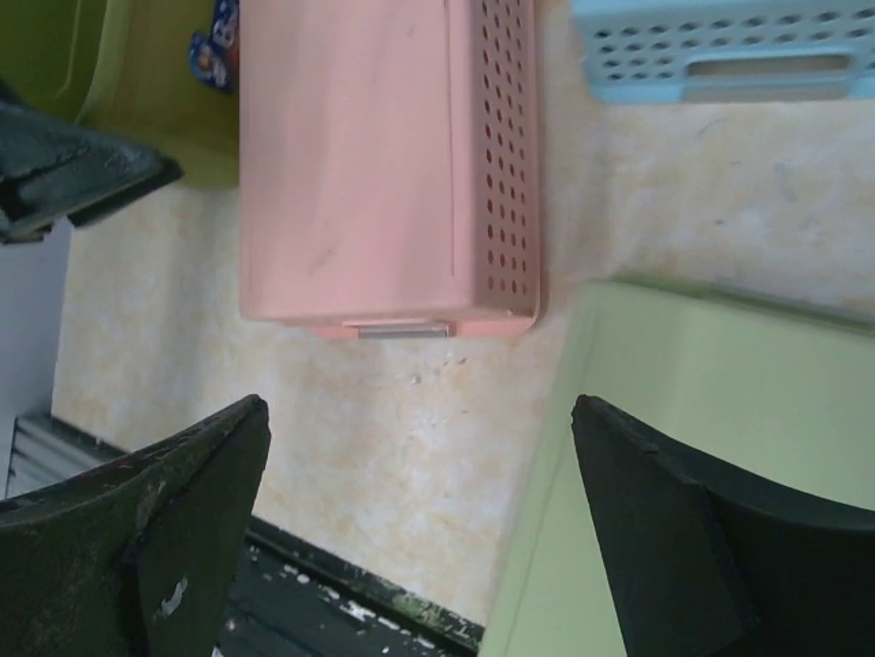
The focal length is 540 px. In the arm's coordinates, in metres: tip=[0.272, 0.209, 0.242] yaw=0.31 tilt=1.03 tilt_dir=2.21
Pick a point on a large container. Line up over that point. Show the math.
Large container: pixel (390, 117)
Spot straight below the gripper: (562, 390)
Offset right in the image ≈ -0.095 m
Offset up in the image ≈ 0.161 m
Image right, in the arm's axes = (cos(yaw), sin(yaw)) = (cos(0.31), sin(0.31)) = (0.952, 0.305)
Image up, in the arm's axes = (-sin(yaw), cos(yaw)) = (-0.305, 0.952)
Move = offset right × image right + offset up × image up = -0.095 × (0.952, 0.305) + 0.161 × (-0.305, 0.952) = (-0.140, 0.124) m
New position = tip + move = (0.272, 0.209) + (-0.140, 0.124) = (0.132, 0.333) m
Length of the move = √((-0.140)² + 0.124²) = 0.187 m
Lined up to begin with (within 0.02 m)? 0.187 ≥ 0.02, so no
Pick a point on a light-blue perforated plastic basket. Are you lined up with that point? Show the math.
Light-blue perforated plastic basket: pixel (654, 51)
Spot straight below the gripper: (562, 390)
Offset right in the image ≈ 0.047 m
Offset up in the image ≈ 0.187 m
Image right, in the arm's axes = (cos(yaw), sin(yaw)) = (cos(0.31), sin(0.31)) = (0.952, 0.305)
Image up, in the arm's axes = (-sin(yaw), cos(yaw)) = (-0.305, 0.952)
Move = offset right × image right + offset up × image up = 0.047 × (0.952, 0.305) + 0.187 × (-0.305, 0.952) = (-0.012, 0.192) m
New position = tip + move = (0.272, 0.209) + (-0.012, 0.192) = (0.260, 0.401) m
Length of the move = √((-0.012)² + 0.192²) = 0.192 m
Lined up (within 0.02 m)? 0.192 ≥ 0.02, so no
